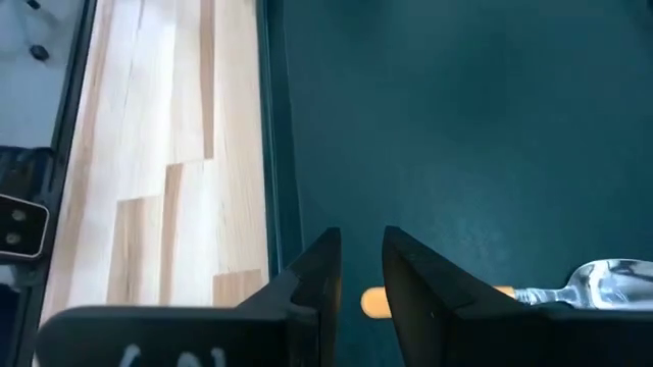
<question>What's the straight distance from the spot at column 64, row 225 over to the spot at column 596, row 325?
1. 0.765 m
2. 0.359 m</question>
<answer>2.</answer>
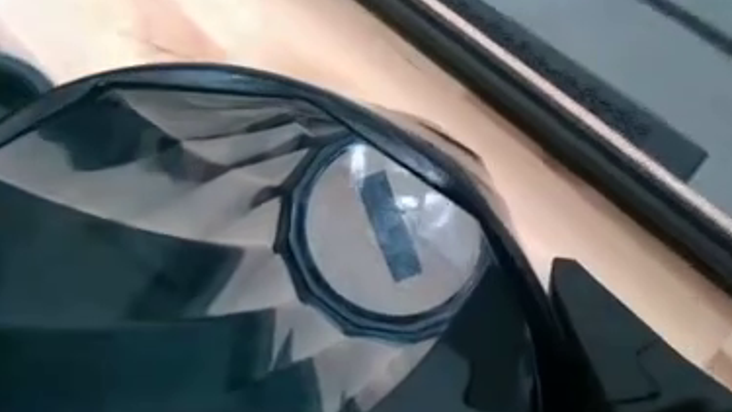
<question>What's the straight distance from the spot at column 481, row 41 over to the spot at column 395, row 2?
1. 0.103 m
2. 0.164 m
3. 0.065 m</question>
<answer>3.</answer>
